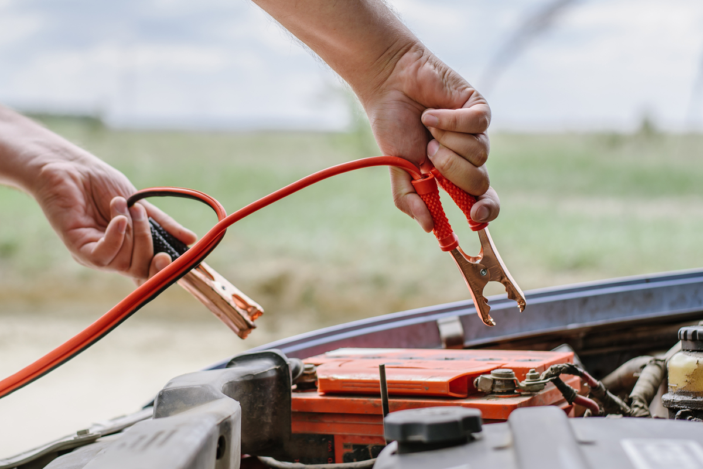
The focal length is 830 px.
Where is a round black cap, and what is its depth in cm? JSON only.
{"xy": [432, 425], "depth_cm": 50.2}
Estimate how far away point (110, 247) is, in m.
0.806
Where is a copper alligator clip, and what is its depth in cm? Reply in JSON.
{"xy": [450, 243], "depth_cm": 70.6}
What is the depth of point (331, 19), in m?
0.710
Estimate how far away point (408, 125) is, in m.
0.737
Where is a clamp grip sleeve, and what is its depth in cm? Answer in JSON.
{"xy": [436, 212], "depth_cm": 70.7}
